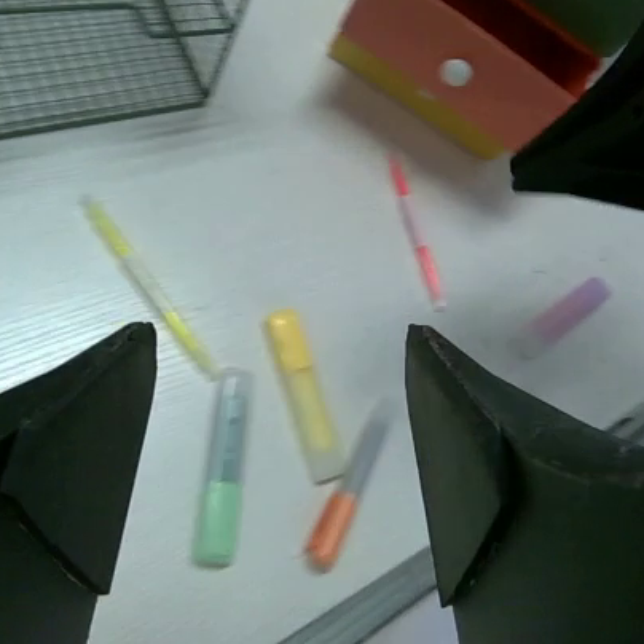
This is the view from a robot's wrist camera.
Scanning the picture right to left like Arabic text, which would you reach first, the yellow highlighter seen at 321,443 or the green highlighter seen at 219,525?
the yellow highlighter
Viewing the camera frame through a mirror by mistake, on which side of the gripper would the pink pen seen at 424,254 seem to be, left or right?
left
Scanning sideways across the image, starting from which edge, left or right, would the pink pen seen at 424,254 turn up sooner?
right
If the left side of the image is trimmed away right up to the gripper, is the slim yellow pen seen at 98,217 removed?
yes
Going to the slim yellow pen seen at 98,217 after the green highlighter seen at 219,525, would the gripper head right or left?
left
